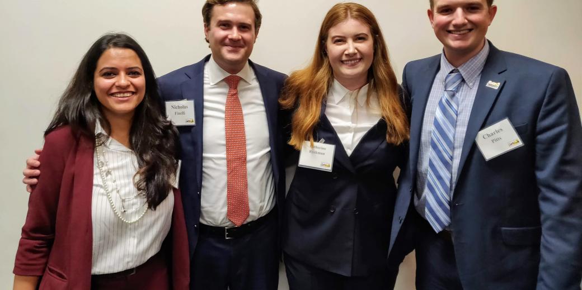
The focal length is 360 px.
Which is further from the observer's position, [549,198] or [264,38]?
[264,38]

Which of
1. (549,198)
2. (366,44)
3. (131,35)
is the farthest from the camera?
(131,35)

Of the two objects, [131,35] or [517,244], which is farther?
[131,35]

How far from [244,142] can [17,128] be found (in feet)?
4.89

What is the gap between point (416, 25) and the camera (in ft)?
7.32

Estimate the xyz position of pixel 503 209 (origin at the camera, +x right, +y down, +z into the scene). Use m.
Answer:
(0.85, 0.26, 1.44)

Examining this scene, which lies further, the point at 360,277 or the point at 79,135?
the point at 360,277

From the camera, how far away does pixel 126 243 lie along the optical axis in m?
1.44

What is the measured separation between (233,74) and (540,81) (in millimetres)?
1339

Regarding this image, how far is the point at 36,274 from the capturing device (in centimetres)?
144

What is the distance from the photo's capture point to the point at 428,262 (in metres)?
1.71

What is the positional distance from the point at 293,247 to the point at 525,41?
1.91m

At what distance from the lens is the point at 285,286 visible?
2434 mm

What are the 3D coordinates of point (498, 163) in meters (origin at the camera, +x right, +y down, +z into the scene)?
(0.82, 0.07, 1.43)

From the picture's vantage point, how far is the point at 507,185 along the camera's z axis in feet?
4.67

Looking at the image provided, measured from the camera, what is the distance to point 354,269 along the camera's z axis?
69.6 inches

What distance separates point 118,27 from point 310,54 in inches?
45.3

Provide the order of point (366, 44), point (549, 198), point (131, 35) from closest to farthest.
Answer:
1. point (549, 198)
2. point (366, 44)
3. point (131, 35)

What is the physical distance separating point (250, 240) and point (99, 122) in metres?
0.90

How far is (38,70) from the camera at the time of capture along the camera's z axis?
2.14m

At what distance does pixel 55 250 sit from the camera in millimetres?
1437

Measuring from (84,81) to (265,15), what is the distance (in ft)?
3.66

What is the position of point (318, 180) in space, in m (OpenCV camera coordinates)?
(0.14, 0.17, 1.79)
